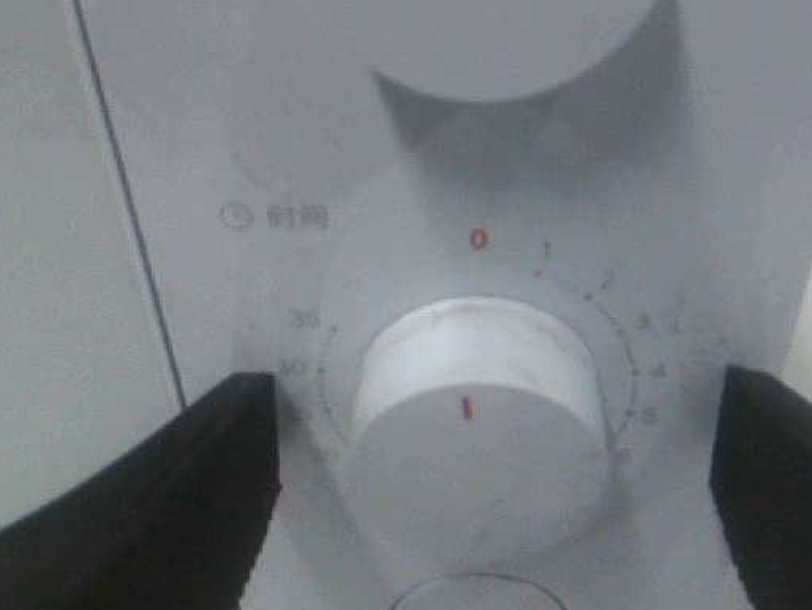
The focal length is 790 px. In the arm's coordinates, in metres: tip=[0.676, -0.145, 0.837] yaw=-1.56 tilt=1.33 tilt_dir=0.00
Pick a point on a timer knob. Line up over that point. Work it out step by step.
Timer knob: at (474, 429)
Where the gripper would land: (495, 427)
Error right in the image ≈ -0.003 m
Error up in the image ≈ -0.008 m
Image right, in the arm's axes = (cos(yaw), sin(yaw)) = (cos(-1.56), sin(-1.56)) = (0.011, -1.000)
Image up, in the arm's axes = (-sin(yaw), cos(yaw)) = (1.000, 0.011)
Move = error right × image right + error up × image up = -0.003 × (0.011, -1.000) + (-0.008) × (1.000, 0.011) = (-0.008, 0.003) m
Target = tip + move = (0.676, -0.145) + (-0.008, 0.003) = (0.668, -0.142) m
Distance to move = √((-0.008)² + 0.003²) = 0.009 m
Lined up before the move (within 0.02 m)? 0.009 < 0.02, so yes
